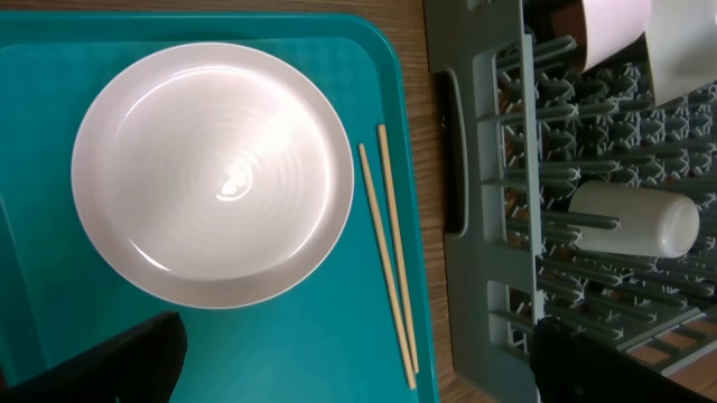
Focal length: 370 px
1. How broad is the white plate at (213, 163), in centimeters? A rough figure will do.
18 cm
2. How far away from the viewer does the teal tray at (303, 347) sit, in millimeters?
306 mm
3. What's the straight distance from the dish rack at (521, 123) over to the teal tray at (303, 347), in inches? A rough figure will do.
10 in
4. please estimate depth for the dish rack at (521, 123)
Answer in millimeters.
266 mm
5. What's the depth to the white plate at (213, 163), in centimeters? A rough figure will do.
26 cm
